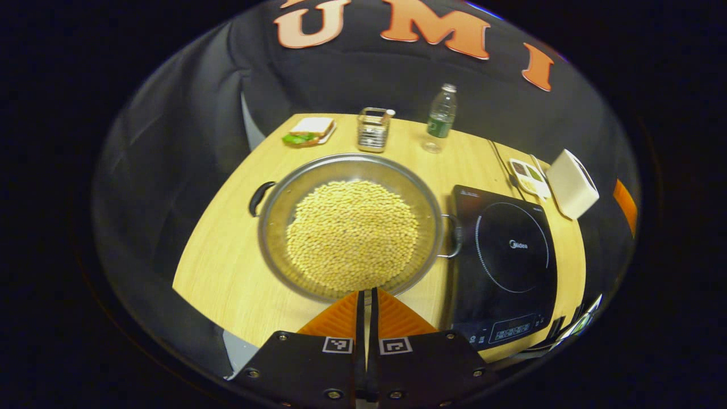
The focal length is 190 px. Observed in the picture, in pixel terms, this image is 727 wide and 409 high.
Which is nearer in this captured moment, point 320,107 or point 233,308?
point 233,308

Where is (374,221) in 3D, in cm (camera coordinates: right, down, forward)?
(1.9, 2.5, 29.3)

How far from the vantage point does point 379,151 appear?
0.43 m

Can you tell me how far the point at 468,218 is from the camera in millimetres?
262

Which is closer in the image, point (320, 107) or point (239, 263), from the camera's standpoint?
point (239, 263)

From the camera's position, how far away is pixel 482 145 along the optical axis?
501 mm

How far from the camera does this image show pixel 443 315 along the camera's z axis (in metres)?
0.21

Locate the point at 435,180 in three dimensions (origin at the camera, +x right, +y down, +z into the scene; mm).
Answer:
(165, -70, 384)

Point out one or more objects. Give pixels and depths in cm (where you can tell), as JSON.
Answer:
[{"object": "sandwich plate", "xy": [309, 130], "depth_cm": 42.8}, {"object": "water bottle", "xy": [440, 119]}, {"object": "steel pot", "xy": [277, 218], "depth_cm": 26.4}, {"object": "wire rack", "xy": [372, 130]}, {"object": "black handle", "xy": [258, 198]}, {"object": "black induction cooktop", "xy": [511, 250], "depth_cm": 21.7}]

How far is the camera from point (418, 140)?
1.609 ft

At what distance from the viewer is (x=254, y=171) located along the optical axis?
406 millimetres

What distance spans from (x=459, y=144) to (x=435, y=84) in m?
0.23

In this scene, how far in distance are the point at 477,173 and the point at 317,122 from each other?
47.0cm

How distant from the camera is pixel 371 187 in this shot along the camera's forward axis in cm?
32.4

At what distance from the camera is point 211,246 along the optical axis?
10.61 inches

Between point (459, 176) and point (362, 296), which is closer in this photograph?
point (362, 296)

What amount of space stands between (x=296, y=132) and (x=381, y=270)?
42.9 cm

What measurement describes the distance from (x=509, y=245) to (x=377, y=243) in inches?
8.93
